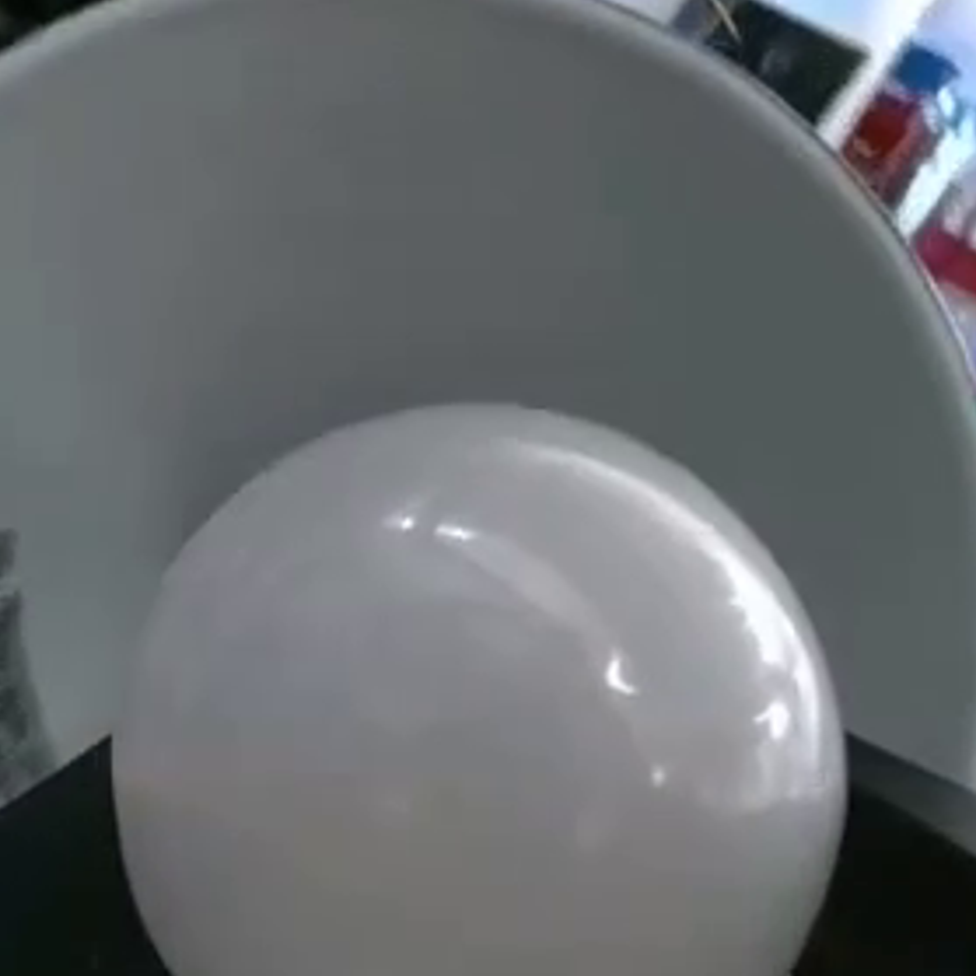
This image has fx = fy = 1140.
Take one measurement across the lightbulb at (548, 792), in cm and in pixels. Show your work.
Actual span: about 5.1 cm
Edge pixels: (139, 679), (830, 870)
Apparent span = sqrt((830 - 139)^2 + (870 - 679)^2) = 717 px
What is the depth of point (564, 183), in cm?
12.3
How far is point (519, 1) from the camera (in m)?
0.114
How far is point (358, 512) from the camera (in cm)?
7.9
